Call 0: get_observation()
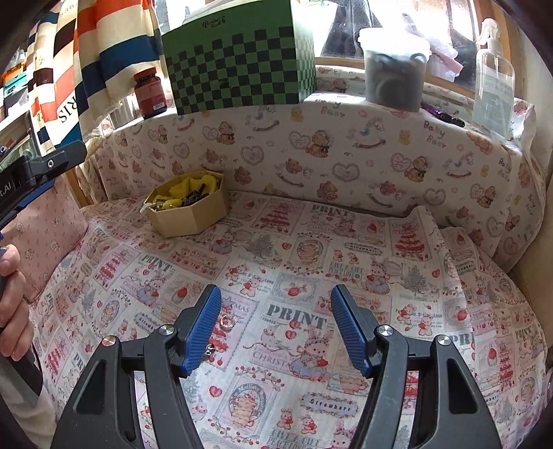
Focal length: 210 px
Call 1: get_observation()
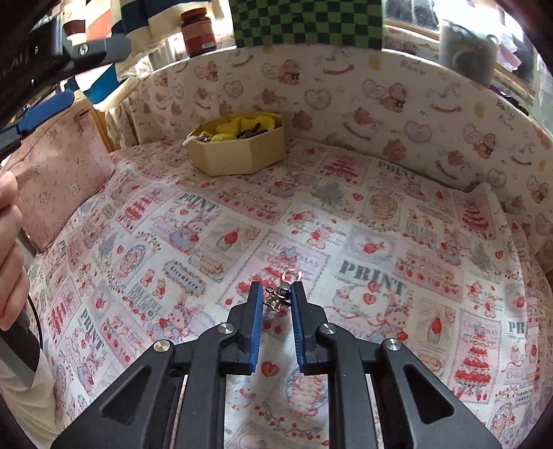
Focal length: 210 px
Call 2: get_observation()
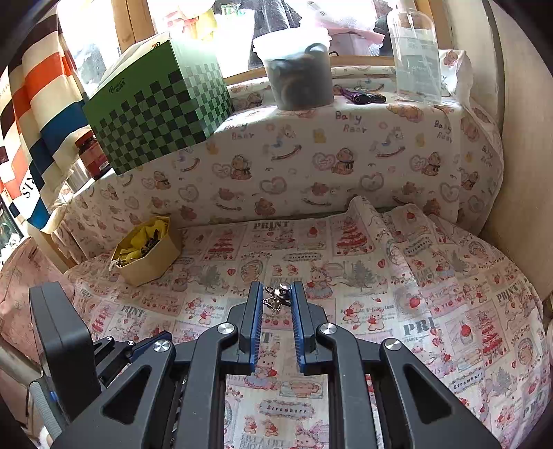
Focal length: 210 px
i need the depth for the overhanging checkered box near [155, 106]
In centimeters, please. Close to 18.2 cm.
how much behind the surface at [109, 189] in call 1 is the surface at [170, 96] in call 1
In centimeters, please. It's 6.6 cm deeper.
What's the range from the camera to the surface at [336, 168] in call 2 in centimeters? 25.4 cm from the camera.
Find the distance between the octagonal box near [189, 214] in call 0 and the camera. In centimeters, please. About 24.2 cm.
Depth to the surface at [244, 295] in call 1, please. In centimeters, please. Approximately 14.2 cm.
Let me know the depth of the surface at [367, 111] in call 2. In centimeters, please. That's 19.7 cm.
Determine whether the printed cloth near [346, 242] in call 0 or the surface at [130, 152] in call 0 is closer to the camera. The printed cloth near [346, 242] in call 0, I think.
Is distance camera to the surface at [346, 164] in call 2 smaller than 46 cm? yes
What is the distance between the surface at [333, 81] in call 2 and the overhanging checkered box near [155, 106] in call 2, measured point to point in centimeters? Straight line: 26.2 cm.
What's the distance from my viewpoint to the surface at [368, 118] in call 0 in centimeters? Close to 20.2 cm.
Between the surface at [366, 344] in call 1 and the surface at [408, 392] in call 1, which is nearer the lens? The surface at [408, 392] in call 1 is nearer.
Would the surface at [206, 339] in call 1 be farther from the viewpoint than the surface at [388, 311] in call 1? no
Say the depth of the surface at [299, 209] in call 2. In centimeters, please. That's 30.9 cm.
